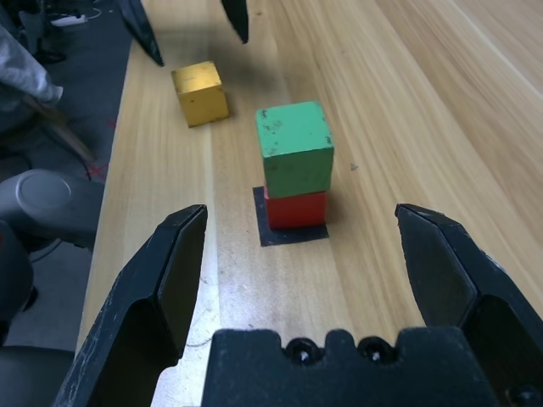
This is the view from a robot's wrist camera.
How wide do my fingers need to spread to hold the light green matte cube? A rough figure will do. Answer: Probably around 39 mm.
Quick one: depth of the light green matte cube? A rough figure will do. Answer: I'd estimate 186 mm.
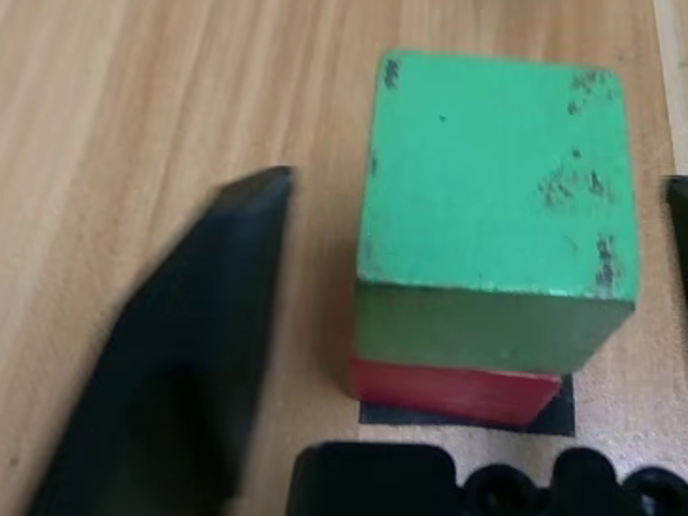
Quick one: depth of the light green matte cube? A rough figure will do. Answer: I'd estimate 104 mm.
